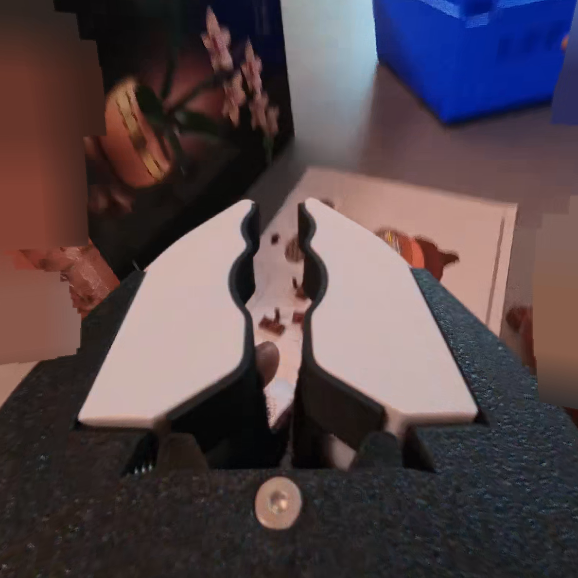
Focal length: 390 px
A string stretched from the surface at <267, 172> to the surface at <289, 6> would measure 478 mm.
The surface at <289, 6> appears at a camera distance of 631 mm.
In this image, the depth of the surface at <408, 183> is roughly 333 mm.
Subtracting the depth of the surface at <151, 435> from that of the surface at <267, 172> gives 296 mm.
Between the surface at <408, 183> and the surface at <151, 435>, the distance is 317 mm.
The camera's distance to the surface at <525, 413> comes out to 68 mm.
Along the camera's viewing axis, the surface at <256, 227> is 123 mm out.
The vector from the surface at <525, 413> to the surface at <282, 345> has a length of 194 mm.
